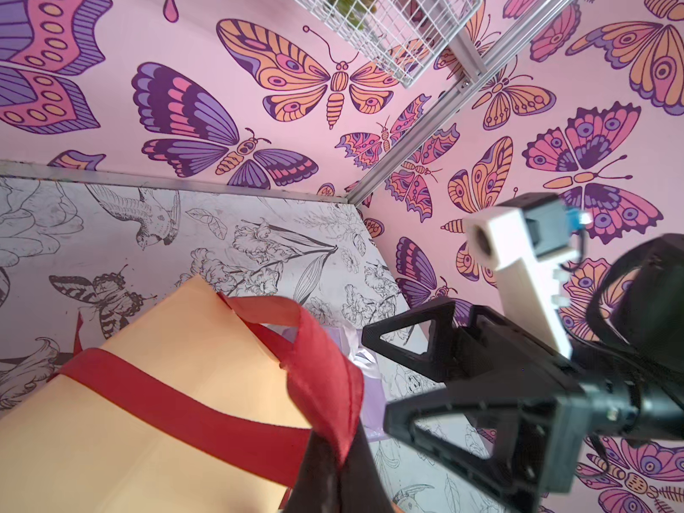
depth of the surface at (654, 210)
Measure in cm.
About 47.3 cm
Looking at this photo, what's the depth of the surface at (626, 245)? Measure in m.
About 0.498 m
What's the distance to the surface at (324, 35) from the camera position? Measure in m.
About 0.401 m
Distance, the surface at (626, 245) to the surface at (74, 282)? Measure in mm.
About 797 mm
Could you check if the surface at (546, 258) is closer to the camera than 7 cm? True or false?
False
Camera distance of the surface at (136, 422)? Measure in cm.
About 17.4 cm
